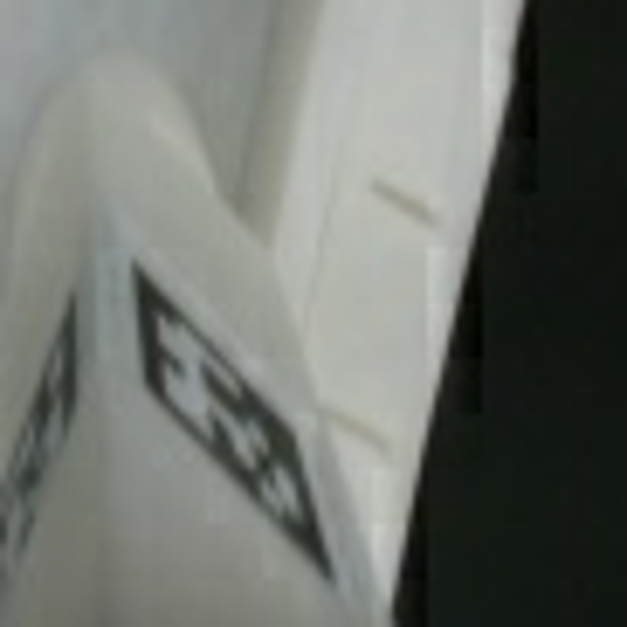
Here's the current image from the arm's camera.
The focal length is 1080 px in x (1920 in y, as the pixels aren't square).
1. Tell me how far into the scene the spot at [499, 354] sits, measured from the camera. Answer in inches. Leave out the unit.
7.9
2. I need to know: is the spot at [86, 17] nearer the camera than the spot at [602, 175] is? (yes/no)
yes
3. How much more remote from the camera is the spot at [547, 155] than the spot at [134, 465] in inches? Leave out the unit.
4.7
4. Please compute the straight-line distance between the spot at [265, 79] and the leg at [175, 561]. Answer in inches. Leave out the unit.
4.2
5. What depth does the camera see the leg at [175, 561] at in inches? Leave out the unit.
2.9
6. What is the depth value of the spot at [265, 79] in inches? Leave out the unit.
7.0
